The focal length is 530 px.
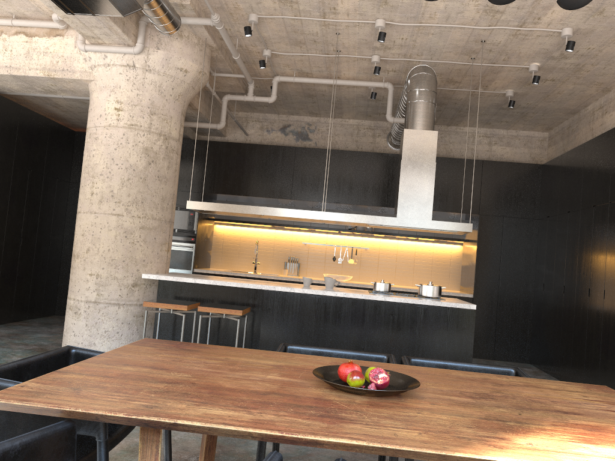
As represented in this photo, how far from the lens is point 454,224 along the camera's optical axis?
18.6 ft

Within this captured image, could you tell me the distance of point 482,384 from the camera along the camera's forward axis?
245 cm

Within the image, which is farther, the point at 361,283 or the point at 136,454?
the point at 361,283

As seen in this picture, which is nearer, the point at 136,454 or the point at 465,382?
the point at 465,382

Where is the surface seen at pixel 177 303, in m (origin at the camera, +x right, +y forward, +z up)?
(-1.32, 5.39, -0.74)

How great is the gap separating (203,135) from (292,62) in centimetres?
318

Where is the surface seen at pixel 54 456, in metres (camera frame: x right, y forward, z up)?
(-0.74, 1.56, -0.66)

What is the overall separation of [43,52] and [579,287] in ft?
22.3

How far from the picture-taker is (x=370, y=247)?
9252 mm

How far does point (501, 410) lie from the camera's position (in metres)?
2.00

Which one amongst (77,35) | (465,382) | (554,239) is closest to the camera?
(465,382)

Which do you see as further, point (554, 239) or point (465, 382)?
point (554, 239)

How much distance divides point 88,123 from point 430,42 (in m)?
3.94

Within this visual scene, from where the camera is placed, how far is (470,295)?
8.11m

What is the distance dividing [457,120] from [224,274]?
15.1 feet

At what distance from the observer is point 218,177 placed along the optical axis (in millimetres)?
8505

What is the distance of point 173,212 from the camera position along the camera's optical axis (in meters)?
6.26

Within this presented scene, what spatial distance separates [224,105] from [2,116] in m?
2.87

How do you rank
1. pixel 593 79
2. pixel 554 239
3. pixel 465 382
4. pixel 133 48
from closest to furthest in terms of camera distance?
pixel 465 382, pixel 133 48, pixel 593 79, pixel 554 239

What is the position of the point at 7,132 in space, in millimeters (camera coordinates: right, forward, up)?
(-3983, 7072, 1296)

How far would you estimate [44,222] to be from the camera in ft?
26.5

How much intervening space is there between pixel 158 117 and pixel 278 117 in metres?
3.87

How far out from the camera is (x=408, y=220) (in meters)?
5.71
